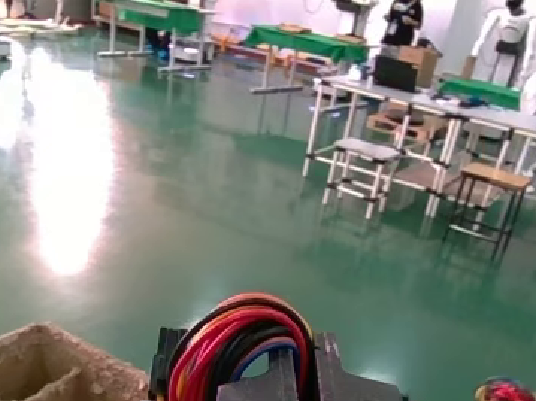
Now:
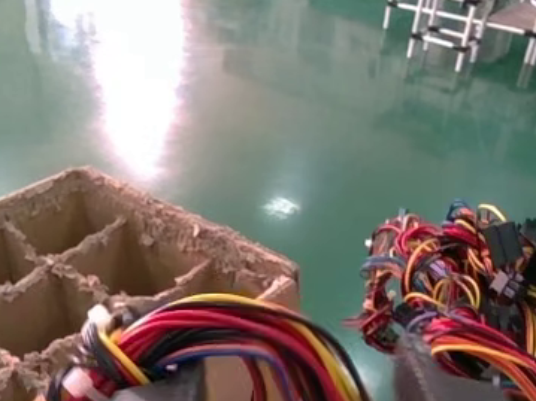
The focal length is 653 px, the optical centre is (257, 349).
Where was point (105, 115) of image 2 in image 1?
[39, 240]
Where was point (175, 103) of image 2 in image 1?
[106, 231]
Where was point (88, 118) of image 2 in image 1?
[23, 241]
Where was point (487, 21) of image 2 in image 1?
[393, 177]
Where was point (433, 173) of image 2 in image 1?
[346, 308]
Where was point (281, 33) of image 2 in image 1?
[209, 173]
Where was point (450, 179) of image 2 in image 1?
[360, 312]
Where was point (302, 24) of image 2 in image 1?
[229, 166]
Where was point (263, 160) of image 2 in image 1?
[189, 289]
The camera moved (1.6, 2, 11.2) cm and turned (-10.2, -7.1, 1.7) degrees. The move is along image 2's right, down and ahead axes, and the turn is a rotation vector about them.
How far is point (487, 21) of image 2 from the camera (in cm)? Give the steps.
In image 1: (393, 177)
Lens distortion: small
Corrected for the turn = (393, 177) rotated by (10.2, 7.1, -1.7) degrees = (485, 30)
Disparity in y = 30 - 21 = 9 px, too small to triangulate
Estimated depth: about 403.3 cm
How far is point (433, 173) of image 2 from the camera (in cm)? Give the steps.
In image 1: (346, 308)
Lens distortion: small
Corrected for the turn = (346, 308) rotated by (10.2, 7.1, -1.7) degrees = (431, 182)
Disparity in y = 182 - 173 = 9 px, too small to triangulate
Estimated depth: about 310.1 cm
